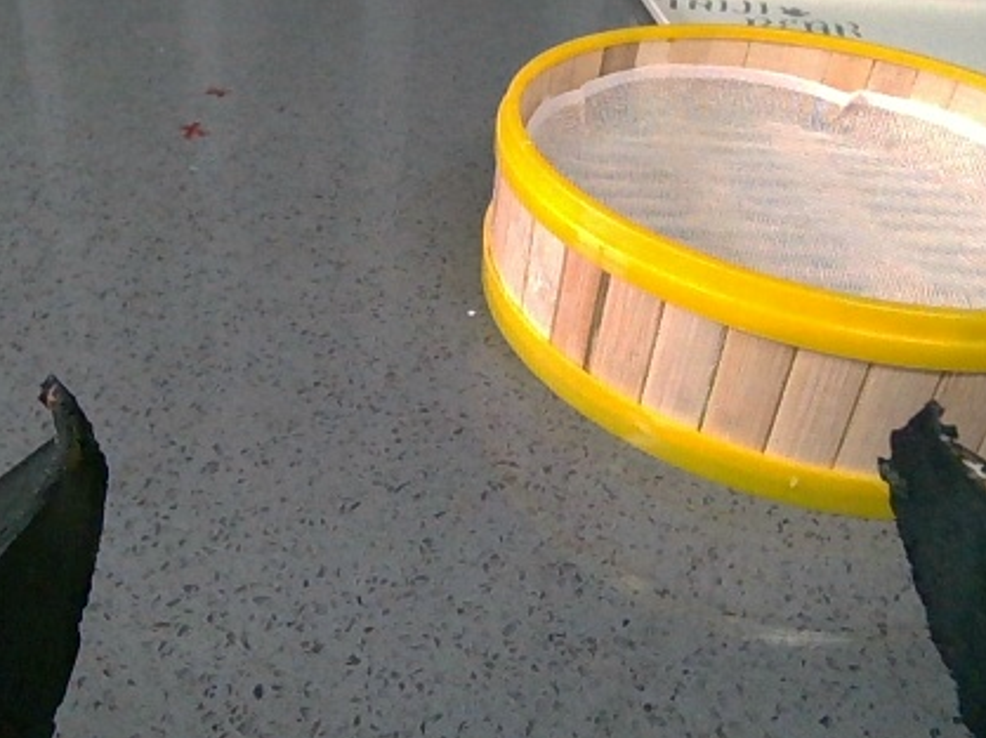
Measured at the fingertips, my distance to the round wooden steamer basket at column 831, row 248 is 27cm.
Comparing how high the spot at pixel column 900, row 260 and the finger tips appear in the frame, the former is higher.
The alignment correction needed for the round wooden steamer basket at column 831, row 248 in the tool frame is 14cm right and 9cm down.
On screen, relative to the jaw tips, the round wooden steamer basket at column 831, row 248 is higher.
